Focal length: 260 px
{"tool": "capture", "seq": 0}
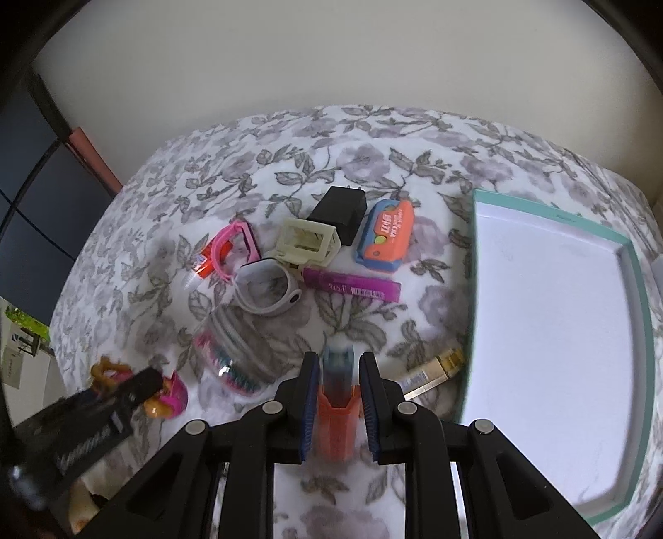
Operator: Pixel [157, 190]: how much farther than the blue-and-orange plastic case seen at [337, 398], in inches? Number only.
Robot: 11.5
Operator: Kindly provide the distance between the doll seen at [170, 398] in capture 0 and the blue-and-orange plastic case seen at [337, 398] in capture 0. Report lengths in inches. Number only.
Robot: 4.9
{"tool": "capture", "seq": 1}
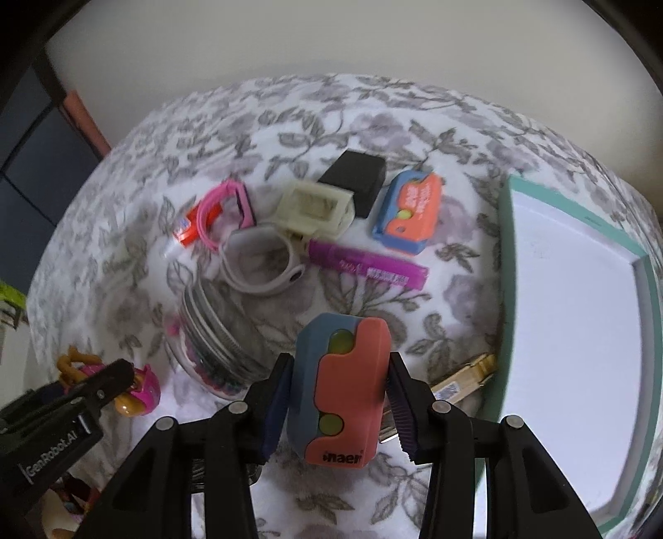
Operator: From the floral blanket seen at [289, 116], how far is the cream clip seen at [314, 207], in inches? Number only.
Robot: 8.0
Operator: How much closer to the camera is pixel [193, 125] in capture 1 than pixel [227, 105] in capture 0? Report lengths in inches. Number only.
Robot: 5.2
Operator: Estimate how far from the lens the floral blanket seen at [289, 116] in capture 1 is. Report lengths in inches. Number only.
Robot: 10.9
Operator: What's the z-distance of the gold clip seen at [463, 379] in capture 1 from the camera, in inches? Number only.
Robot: 4.9
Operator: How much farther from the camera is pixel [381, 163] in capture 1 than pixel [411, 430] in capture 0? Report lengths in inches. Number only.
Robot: 4.5
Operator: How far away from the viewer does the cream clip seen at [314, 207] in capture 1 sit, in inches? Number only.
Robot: 7.0
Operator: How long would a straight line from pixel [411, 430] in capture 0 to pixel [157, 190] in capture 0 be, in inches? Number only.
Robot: 23.1
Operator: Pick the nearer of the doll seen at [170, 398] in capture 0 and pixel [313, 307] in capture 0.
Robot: doll seen at [170, 398] in capture 0
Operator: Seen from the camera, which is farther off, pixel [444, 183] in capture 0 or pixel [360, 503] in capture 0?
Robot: pixel [444, 183] in capture 0
